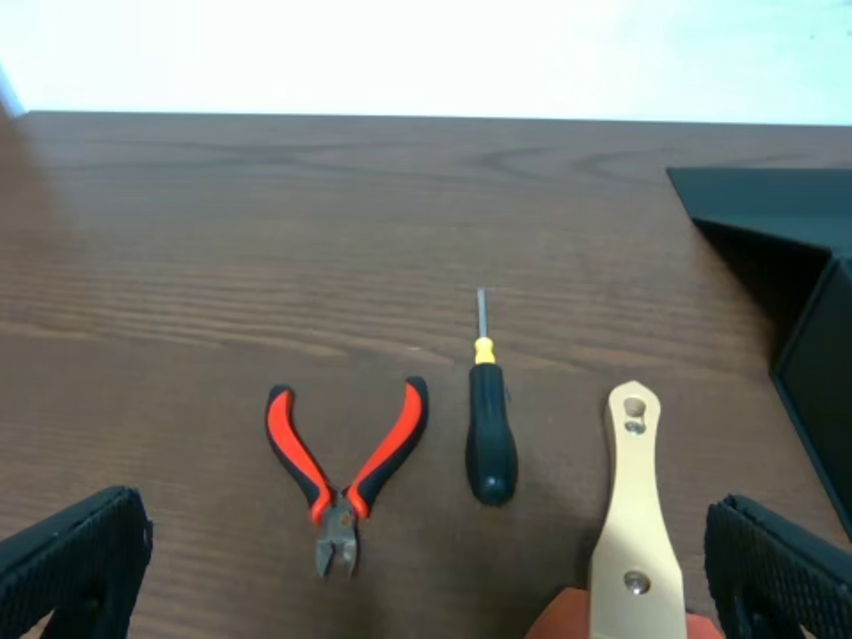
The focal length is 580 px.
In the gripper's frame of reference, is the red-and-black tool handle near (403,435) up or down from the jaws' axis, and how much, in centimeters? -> The gripper's vertical error to the red-and-black tool handle near (403,435), expressed in its own frame, is 10.3 cm down.
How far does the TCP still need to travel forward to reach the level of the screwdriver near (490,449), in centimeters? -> Around 14.1 cm to go.
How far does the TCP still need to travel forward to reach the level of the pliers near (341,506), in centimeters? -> Around 12.3 cm to go.
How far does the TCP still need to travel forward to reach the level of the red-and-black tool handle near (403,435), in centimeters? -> Around 15.9 cm to go.
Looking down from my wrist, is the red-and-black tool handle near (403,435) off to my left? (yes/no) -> yes
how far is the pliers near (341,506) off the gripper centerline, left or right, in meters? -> 0.039 m to the left, more or less.
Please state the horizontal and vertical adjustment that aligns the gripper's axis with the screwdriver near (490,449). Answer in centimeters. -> The alignment correction needed for the screwdriver near (490,449) in the gripper frame is 2.8 cm to the right and 9.8 cm down.
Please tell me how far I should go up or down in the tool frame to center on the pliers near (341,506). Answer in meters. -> The TCP, moving up or down in the gripper's frame to center on the pliers near (341,506), needs to go 0.115 m down.
